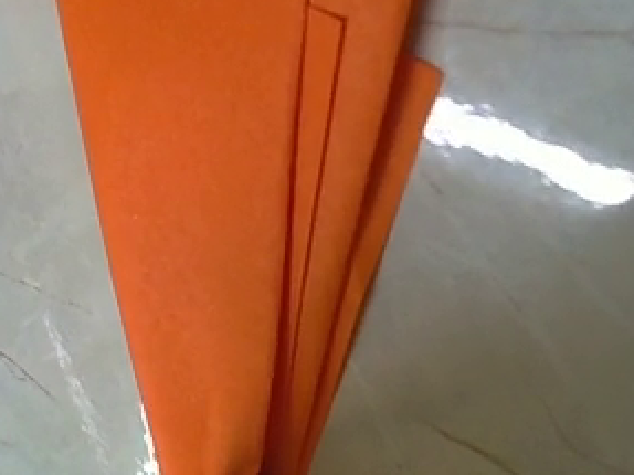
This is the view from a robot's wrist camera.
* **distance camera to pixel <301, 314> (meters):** 0.075
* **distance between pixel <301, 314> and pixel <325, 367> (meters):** 0.006
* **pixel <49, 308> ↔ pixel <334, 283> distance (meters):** 0.056
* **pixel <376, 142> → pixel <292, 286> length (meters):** 0.016
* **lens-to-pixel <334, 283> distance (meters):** 0.072
